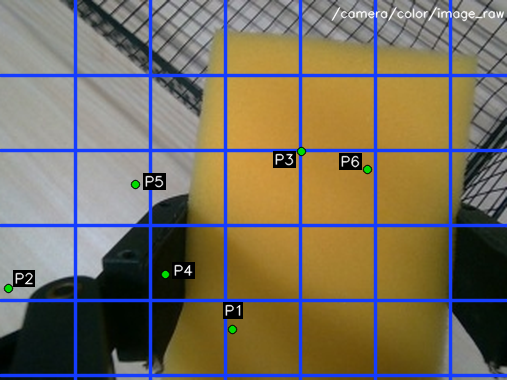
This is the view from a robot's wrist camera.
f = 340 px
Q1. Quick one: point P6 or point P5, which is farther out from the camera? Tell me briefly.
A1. Point P5.

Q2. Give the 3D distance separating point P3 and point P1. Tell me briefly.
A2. Roughly 4.8 centimetres.

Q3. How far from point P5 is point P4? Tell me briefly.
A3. Best guess: 17.9 centimetres.

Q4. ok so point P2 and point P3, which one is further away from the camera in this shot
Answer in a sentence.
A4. Point P2 is deeper.

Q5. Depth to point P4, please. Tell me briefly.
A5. Approximately 7.6 centimetres.

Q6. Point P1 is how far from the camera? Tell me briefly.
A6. Depth: 8.7 centimetres.

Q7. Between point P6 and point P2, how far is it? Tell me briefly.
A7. 25.7 centimetres

